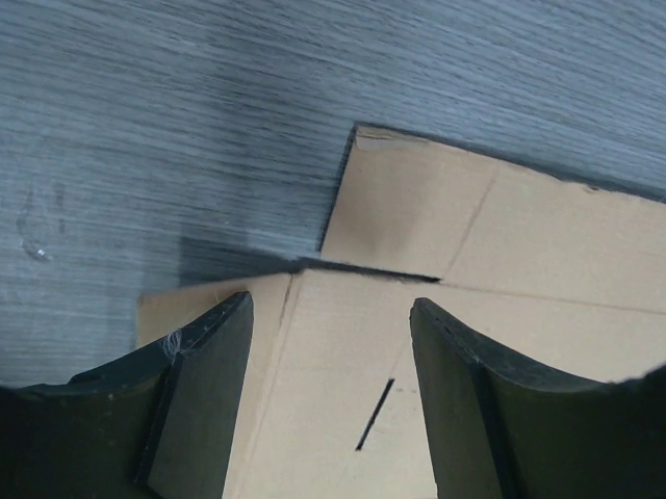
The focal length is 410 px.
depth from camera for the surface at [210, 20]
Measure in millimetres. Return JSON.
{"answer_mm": 118}

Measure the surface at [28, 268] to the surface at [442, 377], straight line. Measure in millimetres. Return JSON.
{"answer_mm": 143}

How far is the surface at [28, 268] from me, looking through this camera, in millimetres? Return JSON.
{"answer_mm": 142}

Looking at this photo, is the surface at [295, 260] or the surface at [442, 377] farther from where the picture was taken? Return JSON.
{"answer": "surface at [295, 260]"}

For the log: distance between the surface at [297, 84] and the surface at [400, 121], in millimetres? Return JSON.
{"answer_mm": 39}

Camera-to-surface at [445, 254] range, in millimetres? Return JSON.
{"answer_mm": 180}

